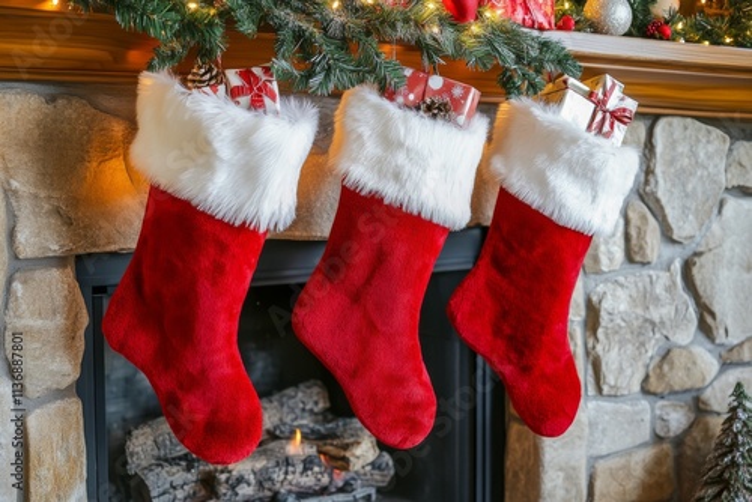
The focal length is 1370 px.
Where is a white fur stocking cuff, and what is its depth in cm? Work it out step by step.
Position in the image: (223, 152)
Edge pixels: (137, 114), (297, 182)
Size in the image = sqrt((297 - 137)**2 + (182 - 114)**2) = 174 px
True size ~ 20.3 cm
Distance = focal length * true size / size in the image = 1370 * 20.3 / 174 = 159.8 cm
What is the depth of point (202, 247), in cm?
164.4
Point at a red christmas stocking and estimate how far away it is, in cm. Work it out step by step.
Position in the image: (202, 254)
Edge pixels: (187, 447), (217, 98)
Size in the image = sqrt((217 - 187)**2 + (447 - 98)**2) = 350 px
True size ~ 42.1 cm
Distance = focal length * true size / size in the image = 1370 * 42.1 / 350 = 164.8 cm
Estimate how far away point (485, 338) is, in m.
1.891
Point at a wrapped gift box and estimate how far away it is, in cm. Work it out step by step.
Position in the image: (436, 95)
Edge pixels: (388, 89), (477, 105)
Size in the image = sqrt((477 - 388)**2 + (105 - 89)**2) = 90 px
True size ~ 11.2 cm
Distance = focal length * true size / size in the image = 1370 * 11.2 / 90 = 170.5 cm
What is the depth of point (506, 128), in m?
1.823
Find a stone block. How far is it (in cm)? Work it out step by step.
Position in the image: (636, 326)
Edge pixels: (597, 384), (677, 260)
Size in the image = sqrt((677 - 597)**2 + (384 - 260)**2) = 148 px
True size ~ 22.9 cm
Distance = focal length * true size / size in the image = 1370 * 22.9 / 148 = 212.0 cm
